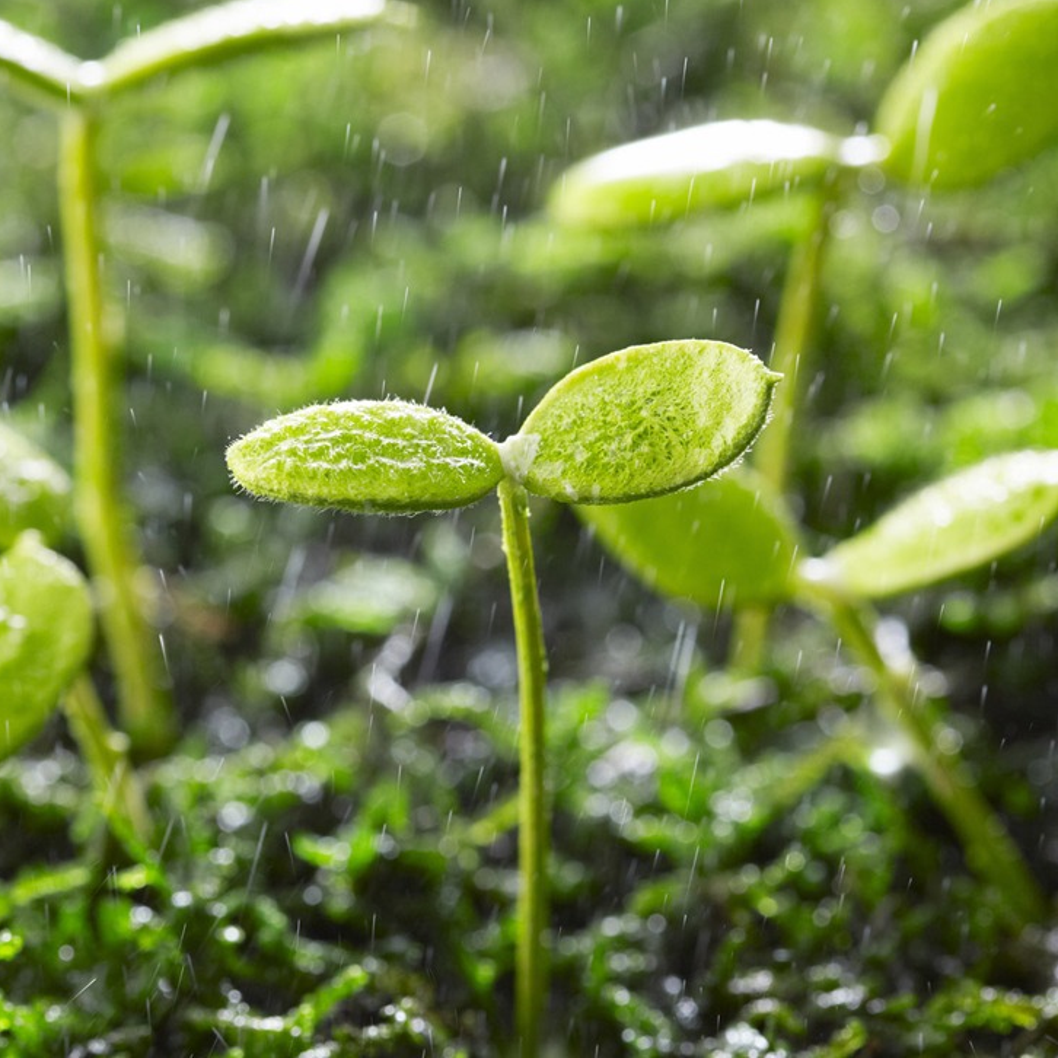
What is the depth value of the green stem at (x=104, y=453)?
0.141 metres.

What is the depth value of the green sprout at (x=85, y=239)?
0.137 metres.

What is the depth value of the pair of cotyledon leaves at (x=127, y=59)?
0.133 metres.

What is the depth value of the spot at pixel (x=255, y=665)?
0.167 metres.

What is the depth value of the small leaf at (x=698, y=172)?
0.131 metres.

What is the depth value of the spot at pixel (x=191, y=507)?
0.184 metres.

